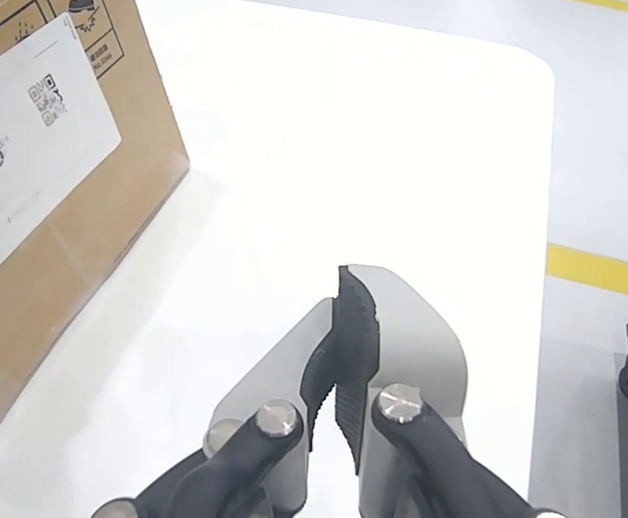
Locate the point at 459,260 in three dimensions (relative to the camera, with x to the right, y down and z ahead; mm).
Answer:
(98, 2, 305)

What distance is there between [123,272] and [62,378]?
0.255 ft

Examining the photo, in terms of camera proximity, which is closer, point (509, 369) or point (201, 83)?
point (509, 369)

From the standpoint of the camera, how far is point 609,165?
4.047 feet

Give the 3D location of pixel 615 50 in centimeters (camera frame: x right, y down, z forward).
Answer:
(110.1, -77.2, 160.3)

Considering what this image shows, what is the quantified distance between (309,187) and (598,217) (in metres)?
1.068

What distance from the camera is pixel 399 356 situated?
3.87 inches

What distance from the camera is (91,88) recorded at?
25.5 centimetres

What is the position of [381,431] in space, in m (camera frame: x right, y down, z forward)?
(0.012, 0.033, 0.081)

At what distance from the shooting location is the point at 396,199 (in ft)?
1.118

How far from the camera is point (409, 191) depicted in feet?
1.131

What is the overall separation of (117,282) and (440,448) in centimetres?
27.8

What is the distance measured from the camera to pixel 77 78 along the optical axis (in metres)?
0.245

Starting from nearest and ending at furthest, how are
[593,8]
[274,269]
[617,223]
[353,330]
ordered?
1. [353,330]
2. [274,269]
3. [617,223]
4. [593,8]

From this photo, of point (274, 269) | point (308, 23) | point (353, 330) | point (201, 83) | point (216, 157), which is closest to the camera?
point (353, 330)

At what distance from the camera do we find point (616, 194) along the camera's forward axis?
45.85 inches

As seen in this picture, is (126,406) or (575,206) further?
(575,206)

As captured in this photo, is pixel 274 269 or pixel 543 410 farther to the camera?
pixel 543 410

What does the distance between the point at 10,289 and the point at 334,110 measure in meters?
0.282

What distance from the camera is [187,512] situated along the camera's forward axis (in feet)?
0.217

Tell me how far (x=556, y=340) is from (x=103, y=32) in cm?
95.3

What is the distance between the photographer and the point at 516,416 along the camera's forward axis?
0.237 m

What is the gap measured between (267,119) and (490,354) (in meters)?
0.270
